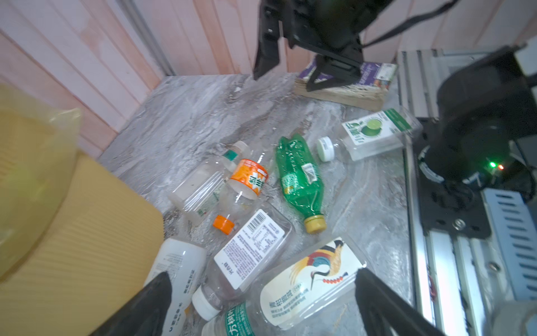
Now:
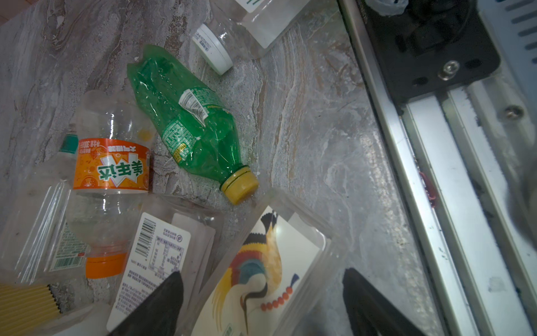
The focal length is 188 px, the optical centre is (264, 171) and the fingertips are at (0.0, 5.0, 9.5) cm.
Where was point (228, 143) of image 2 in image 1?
[318, 198]
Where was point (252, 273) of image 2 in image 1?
[321, 263]
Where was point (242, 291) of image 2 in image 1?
[313, 269]
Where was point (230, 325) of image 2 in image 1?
[301, 283]
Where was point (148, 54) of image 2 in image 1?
[295, 137]
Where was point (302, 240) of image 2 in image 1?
[355, 258]
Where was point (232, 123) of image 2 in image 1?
[322, 189]
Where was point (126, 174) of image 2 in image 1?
[258, 185]
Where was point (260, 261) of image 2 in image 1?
[328, 259]
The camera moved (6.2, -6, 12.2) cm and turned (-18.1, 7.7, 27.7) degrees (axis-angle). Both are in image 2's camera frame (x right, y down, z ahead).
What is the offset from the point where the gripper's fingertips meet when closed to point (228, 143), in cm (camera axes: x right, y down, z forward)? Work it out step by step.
Match in image 1: (318, 198)
Lens distortion: small
With the camera's turn undone = (318, 198) rotated by (18.1, -7.7, -27.7) degrees = (285, 118)
Shift in x = 285 − 228 = 57 px
Pixels from centre = 285 − 264 = 21 px
Depth = (focal length × move right − pixels from centre × move ahead) / shift = (188 × 6.2 − 21 × 12.2) / 57 = (1165.6 − 256.2) / 57 = 909.4 / 57 = 16.0 cm
Right of the camera ≈ -3.1 cm
Down from the camera ≈ -2.2 cm
Offset = (right, down, depth) − fingertips = (-3.1, -2.2, 16.0) − (0.0, 5.0, 9.5) = (-3.1, -7.2, 6.5) cm
Would closing now pinch that exact spot? no
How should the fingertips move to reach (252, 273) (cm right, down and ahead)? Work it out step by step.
Match in image 1: (321, 263)
Lens distortion: small
With the camera's turn undone = (321, 263) rotated by (18.1, -7.7, -27.7) degrees = (311, 171)
Shift in y = 171 − 273 = -102 px
Pixels from centre = 171 − 171 = 0 px
Depth = (focal length × move down − pixels from centre × move ahead) / shift = (188 × (-6) − 0 × 12.2) / (-102) = (-1128 − 0) / (-102) = -1128 / (-102) = 11.1 cm
Right of the camera ≈ -0.7 cm
Down from the camera ≈ 5.6 cm
Offset = (right, down, depth) − fingertips = (-0.7, 5.6, 11.1) − (0.0, 5.0, 9.5) = (-0.7, 0.6, 1.6) cm
Would closing now pinch that exact spot? maybe
